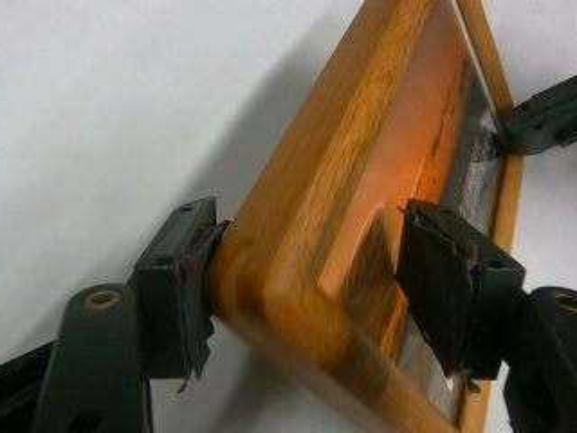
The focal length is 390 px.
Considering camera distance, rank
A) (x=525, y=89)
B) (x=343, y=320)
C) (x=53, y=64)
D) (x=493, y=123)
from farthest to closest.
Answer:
(x=525, y=89) > (x=493, y=123) > (x=53, y=64) > (x=343, y=320)

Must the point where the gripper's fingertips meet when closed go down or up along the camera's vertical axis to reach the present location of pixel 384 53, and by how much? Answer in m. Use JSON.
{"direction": "up", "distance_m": 0.045}

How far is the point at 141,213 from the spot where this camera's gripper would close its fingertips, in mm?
77

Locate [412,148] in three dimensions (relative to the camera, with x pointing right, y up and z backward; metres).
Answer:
(0.038, 0.021, -0.122)

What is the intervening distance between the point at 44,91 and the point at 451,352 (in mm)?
181

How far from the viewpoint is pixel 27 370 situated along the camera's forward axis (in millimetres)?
63

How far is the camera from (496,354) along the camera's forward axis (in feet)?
0.252

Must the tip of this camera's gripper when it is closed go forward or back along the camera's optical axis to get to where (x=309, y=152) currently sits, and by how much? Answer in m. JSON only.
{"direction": "back", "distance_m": 0.025}

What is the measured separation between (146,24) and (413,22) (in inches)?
5.47

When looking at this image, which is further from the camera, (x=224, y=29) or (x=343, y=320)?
(x=224, y=29)

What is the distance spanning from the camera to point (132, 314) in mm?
64

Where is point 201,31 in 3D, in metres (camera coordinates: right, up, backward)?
(-0.046, 0.098, -0.205)

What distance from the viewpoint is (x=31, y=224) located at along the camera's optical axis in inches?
5.51

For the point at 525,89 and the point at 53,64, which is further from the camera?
the point at 525,89

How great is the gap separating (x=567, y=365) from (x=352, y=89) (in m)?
0.069

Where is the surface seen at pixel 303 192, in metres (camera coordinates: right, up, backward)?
(0.003, 0.005, -0.079)

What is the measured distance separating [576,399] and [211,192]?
139mm

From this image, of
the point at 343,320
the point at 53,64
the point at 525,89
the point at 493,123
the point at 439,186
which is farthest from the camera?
the point at 525,89

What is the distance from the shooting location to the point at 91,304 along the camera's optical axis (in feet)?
0.220

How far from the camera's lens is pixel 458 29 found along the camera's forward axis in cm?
17.0

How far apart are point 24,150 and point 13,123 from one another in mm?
14

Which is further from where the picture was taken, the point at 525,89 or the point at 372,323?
the point at 525,89

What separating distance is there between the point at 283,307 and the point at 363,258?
1.22 inches

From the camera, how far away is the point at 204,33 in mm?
205

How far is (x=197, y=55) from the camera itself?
0.197 metres

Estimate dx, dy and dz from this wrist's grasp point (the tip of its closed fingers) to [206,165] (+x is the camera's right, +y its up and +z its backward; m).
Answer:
(-0.042, 0.025, -0.060)

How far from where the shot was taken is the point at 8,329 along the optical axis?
0.408ft
